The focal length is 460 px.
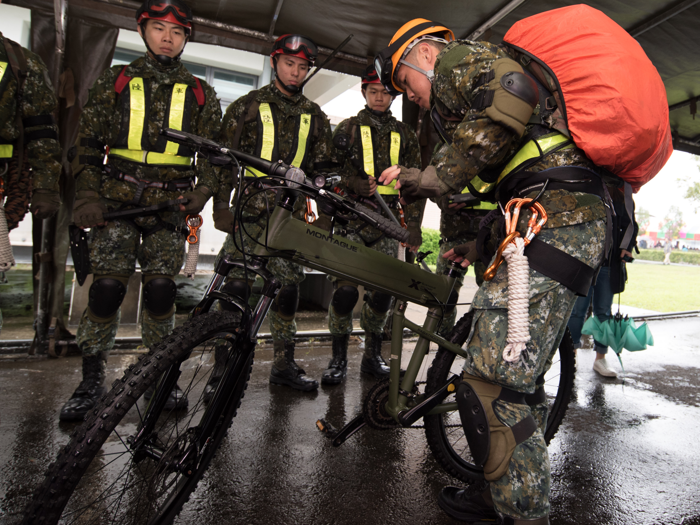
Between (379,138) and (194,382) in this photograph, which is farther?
(379,138)

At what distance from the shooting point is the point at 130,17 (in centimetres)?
352

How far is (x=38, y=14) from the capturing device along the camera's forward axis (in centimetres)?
343

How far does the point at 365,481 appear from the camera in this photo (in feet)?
7.39

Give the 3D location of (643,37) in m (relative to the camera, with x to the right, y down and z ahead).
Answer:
(2.44, -1.86, 3.81)

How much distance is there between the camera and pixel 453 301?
99.0 inches

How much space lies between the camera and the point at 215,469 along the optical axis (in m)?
2.24

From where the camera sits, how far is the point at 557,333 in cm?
162

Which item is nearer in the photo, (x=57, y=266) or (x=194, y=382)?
(x=194, y=382)

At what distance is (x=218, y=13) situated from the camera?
11.9 ft

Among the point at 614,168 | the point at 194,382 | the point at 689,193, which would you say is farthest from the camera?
the point at 689,193

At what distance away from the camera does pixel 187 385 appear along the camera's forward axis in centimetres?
203

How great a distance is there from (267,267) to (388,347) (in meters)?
2.32

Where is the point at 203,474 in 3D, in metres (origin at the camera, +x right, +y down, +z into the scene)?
(-0.62, 0.89, 1.96)

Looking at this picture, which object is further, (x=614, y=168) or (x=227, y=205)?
(x=227, y=205)

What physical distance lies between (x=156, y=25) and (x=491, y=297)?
99.6 inches

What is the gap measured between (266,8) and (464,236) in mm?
2315

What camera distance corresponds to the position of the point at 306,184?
181cm

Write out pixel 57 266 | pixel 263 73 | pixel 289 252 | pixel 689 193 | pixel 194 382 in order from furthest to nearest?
pixel 689 193 → pixel 263 73 → pixel 57 266 → pixel 194 382 → pixel 289 252

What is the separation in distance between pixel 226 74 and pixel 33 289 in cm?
834

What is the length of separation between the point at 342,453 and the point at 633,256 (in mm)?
3580

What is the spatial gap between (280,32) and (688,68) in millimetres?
3735

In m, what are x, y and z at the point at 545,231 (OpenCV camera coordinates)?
(0.65, -0.10, 1.52)
